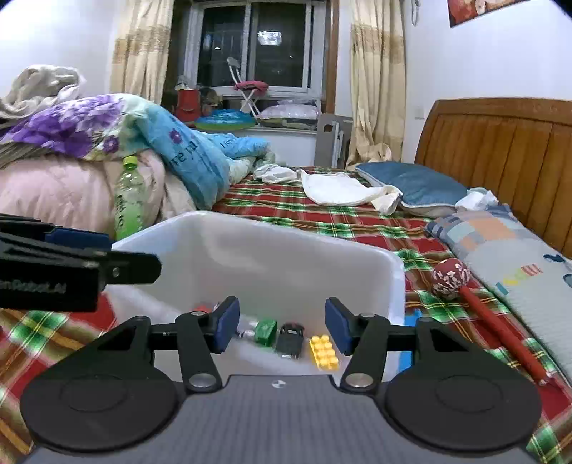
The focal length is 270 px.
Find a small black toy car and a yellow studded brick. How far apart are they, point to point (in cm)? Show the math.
Small black toy car: pixel (290, 338), depth ≈ 30.2 cm
Yellow studded brick: pixel (323, 351), depth ≈ 28.5 cm
Offset across the image ≈ 3.9 cm
Depth offset = 30.2 - 28.5 = 1.7 cm
Total distance = √(offset across the image² + depth offset²) = √(3.9² + 1.7²) = 4.3 cm
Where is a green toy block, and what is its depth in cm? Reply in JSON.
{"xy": [266, 332], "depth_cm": 30.6}
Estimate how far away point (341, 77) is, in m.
1.75
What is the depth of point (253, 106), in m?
2.26
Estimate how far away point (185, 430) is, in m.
0.04
